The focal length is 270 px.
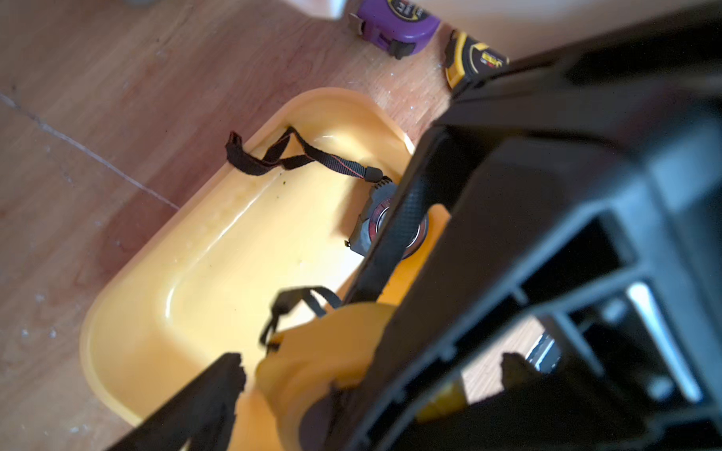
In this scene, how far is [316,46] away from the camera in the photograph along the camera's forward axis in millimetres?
235

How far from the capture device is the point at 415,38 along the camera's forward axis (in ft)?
0.728

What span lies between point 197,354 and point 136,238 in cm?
10.4

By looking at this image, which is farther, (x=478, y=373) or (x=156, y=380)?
(x=478, y=373)

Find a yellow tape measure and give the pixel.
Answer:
(324, 355)

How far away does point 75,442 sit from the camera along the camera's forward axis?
22.3cm

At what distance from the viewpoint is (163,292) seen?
223mm

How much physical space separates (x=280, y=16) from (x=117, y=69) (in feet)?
0.443

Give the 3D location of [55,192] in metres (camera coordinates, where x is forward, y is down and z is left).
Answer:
(0.207, -0.024, 0.235)

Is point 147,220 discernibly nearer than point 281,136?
No

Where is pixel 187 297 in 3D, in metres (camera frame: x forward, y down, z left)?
(0.230, 0.056, 0.147)

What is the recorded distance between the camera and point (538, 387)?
72mm

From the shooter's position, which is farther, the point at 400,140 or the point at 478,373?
the point at 478,373

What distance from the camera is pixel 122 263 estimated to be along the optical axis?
22.0 centimetres

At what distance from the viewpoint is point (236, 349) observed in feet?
0.787

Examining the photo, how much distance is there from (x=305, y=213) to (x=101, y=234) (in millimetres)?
160

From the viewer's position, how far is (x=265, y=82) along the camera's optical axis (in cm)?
22.9

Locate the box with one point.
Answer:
(229,252)

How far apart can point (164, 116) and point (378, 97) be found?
7.17 inches
